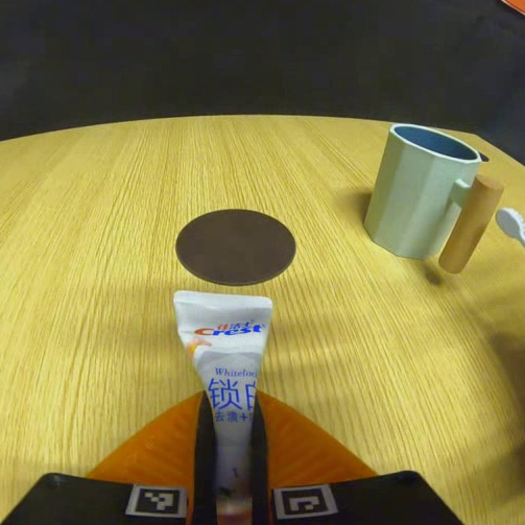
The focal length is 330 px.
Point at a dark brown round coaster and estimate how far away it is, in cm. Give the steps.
Location: (235, 246)
Edges: (174, 247), (296, 247)
Size in pixels = 296 − 174 = 122 px
True size ≈ 8.8 cm
Distance from the camera = focal length × true size ÷ size in pixels = 330 × 8.8 ÷ 122 = 23.8 cm
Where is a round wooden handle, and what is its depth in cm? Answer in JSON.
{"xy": [473, 224], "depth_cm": 16.4}
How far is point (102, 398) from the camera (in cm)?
14.8
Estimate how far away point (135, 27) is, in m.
0.355
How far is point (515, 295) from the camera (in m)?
0.200
